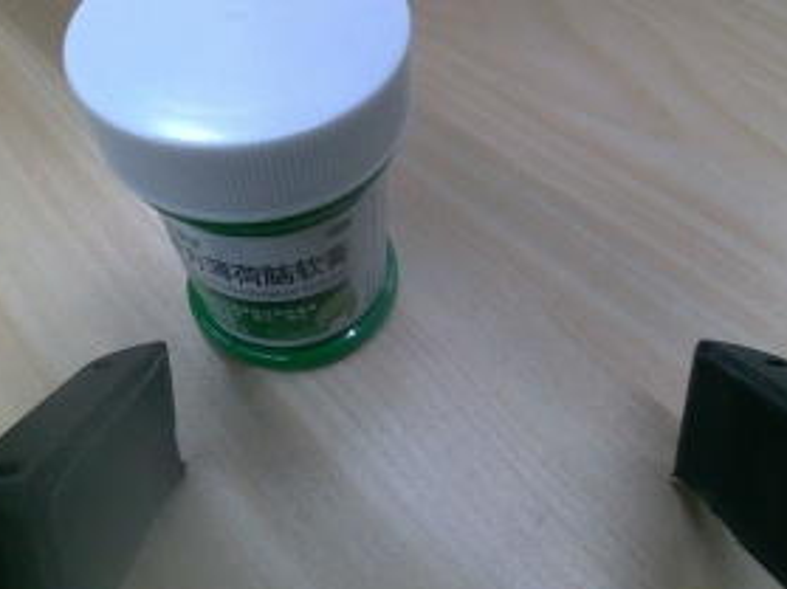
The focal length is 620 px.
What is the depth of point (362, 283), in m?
0.100
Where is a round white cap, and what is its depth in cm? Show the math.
Position in the image: (241, 91)
Edge pixels: (86, 111), (404, 111)
Size in pixels = 404 - 86 = 318 px
Real size ≈ 3.5 cm
Depth = focal length × real size / size in pixels = 620 × 3.5 / 318 = 6.8 cm
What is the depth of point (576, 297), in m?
0.118
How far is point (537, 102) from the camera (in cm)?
14.3
